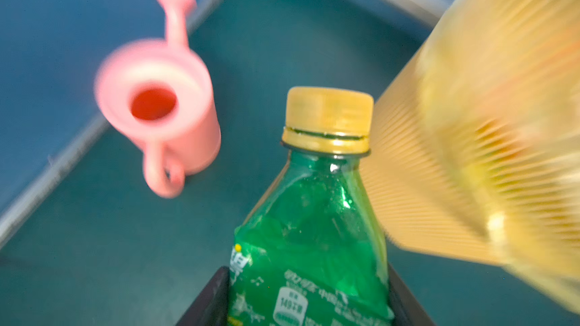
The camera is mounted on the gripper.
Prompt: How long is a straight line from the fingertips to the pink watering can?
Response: 20.5 cm

